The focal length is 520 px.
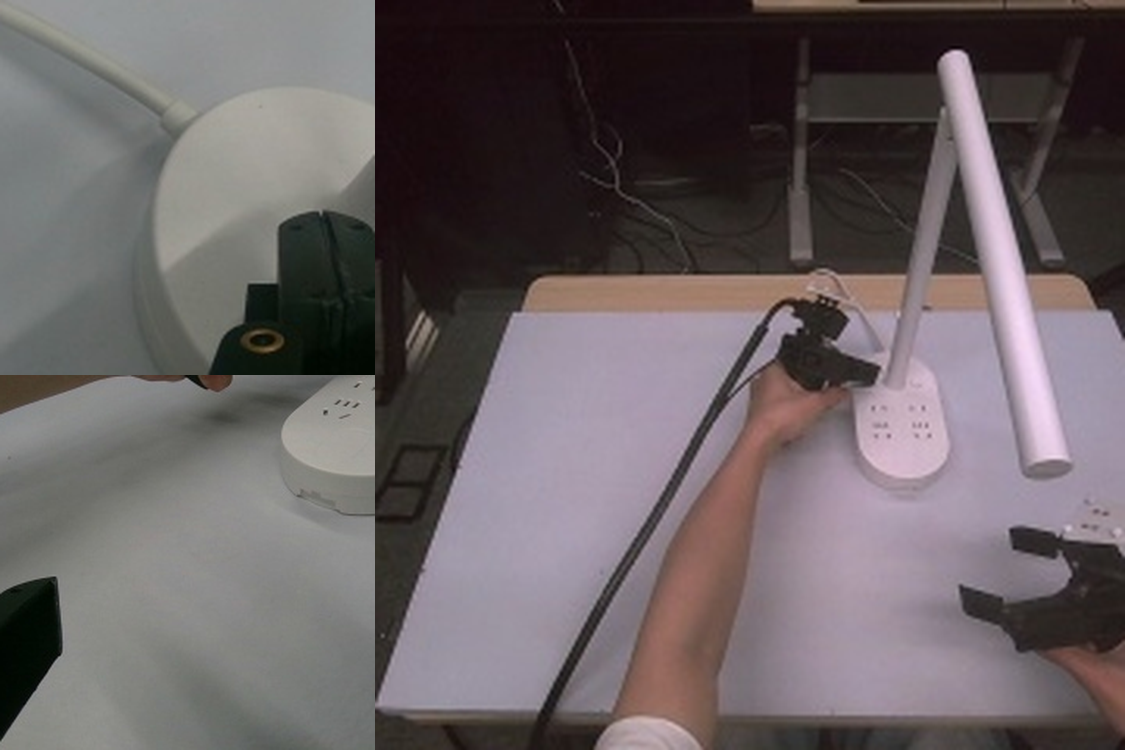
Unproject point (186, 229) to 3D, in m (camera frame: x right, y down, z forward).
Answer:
(0.000, 0.009, 0.116)

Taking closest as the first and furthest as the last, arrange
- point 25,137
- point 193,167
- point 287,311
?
point 287,311
point 193,167
point 25,137

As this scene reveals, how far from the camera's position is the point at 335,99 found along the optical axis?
0.149 metres

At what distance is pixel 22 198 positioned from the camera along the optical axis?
0.145m

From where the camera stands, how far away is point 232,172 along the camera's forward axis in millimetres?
127

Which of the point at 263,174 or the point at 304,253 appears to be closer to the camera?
the point at 304,253

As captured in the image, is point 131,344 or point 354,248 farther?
point 131,344

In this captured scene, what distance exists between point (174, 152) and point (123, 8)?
88 mm

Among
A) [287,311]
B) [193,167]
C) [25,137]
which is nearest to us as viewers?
[287,311]

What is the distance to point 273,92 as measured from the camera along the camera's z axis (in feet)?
0.476

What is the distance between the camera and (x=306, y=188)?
0.129 meters

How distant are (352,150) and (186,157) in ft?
0.154

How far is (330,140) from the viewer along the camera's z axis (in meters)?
0.139

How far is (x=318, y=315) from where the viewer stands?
0.072 m

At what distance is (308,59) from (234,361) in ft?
0.537

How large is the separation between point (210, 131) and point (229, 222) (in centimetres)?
2.6

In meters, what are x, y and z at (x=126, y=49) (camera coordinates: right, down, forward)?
(-0.019, -0.046, 0.184)

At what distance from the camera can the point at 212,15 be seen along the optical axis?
0.668ft

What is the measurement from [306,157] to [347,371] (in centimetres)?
7.2

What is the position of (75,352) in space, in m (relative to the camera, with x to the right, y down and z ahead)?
(-0.026, 0.039, 0.126)

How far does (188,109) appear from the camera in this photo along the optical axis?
15.0cm

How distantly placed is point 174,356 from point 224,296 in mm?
18

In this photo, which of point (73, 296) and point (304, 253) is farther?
point (73, 296)
